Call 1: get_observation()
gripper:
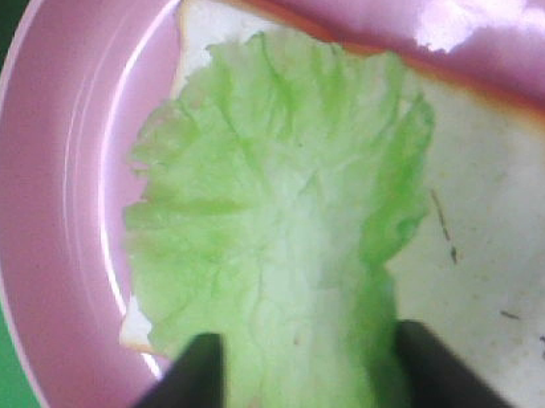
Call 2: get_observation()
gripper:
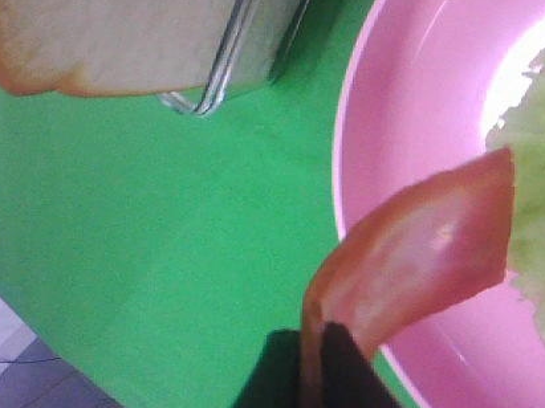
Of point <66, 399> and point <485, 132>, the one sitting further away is point <66, 399>.
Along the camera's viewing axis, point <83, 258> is 14 in out.
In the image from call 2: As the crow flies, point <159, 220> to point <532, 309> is 7 in.
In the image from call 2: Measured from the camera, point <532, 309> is 8 in away.
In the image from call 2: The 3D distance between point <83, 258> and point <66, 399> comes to 31 in.
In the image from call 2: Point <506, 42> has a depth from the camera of 8 in.
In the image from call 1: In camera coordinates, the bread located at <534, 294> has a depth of 6 in.
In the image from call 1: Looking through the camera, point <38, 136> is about 8 in away.
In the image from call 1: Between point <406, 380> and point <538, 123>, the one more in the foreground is point <406, 380>.
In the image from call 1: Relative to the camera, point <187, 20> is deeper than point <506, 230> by 1 in.
